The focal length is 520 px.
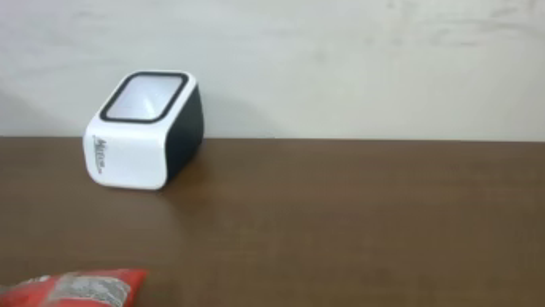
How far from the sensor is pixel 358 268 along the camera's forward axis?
0.392m

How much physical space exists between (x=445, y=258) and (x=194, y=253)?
0.205 meters

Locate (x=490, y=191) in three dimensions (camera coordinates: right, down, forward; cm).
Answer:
(21.3, 3.7, 47.9)

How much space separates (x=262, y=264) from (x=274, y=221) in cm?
6.6

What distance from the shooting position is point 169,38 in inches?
24.59

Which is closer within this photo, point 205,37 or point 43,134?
point 205,37

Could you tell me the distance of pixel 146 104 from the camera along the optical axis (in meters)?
0.560

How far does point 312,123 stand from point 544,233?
0.999 feet

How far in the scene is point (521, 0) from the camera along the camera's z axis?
0.519 metres

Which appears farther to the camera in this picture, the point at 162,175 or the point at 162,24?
the point at 162,24

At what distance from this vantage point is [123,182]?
21.61 inches

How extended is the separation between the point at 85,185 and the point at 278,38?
0.852 ft

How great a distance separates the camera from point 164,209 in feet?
1.675

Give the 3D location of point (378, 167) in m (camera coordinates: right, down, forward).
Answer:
(0.115, 0.015, 0.549)

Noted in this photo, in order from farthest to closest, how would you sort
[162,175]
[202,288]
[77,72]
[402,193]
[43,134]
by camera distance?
[43,134] > [77,72] > [162,175] > [402,193] > [202,288]

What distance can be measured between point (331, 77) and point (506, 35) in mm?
197

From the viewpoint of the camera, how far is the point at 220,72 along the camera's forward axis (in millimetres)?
627

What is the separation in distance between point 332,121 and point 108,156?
0.249 metres

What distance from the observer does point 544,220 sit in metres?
0.426

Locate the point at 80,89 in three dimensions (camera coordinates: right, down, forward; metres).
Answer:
(-0.228, -0.075, 0.677)

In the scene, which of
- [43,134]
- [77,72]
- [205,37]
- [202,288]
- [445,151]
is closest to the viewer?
[202,288]

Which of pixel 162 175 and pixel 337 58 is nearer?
pixel 162 175

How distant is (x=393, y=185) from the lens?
20.01 inches
